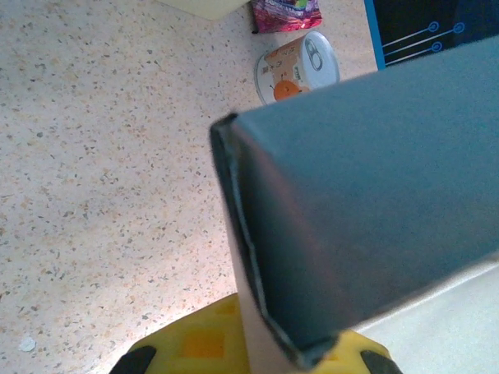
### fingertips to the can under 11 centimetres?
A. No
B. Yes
A

